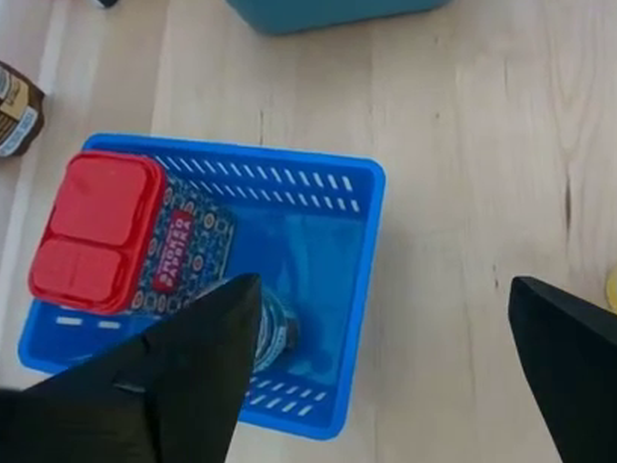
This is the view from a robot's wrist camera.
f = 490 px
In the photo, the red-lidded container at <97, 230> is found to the left of the gripper.
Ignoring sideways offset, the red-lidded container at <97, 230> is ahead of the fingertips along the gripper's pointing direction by 85 mm.
